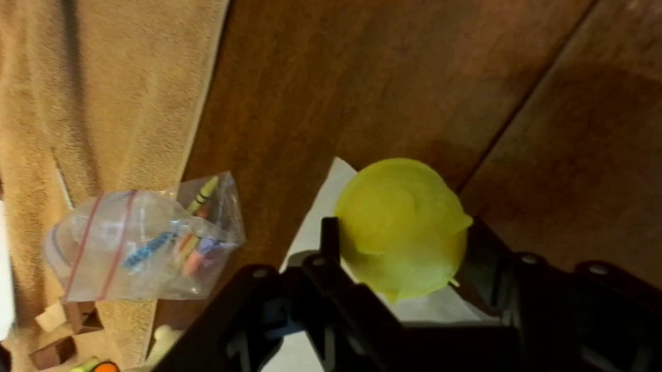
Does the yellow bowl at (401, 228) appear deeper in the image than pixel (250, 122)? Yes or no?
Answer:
no
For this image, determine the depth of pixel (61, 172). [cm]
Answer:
The camera is 32.5 centimeters from pixel (61, 172).
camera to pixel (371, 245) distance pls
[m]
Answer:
I'd estimate 0.143 meters.
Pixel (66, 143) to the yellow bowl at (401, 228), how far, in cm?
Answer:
About 30.4 centimeters apart.
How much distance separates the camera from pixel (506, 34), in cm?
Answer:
Maybe 17.0 centimeters.
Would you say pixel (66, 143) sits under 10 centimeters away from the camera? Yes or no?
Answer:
no
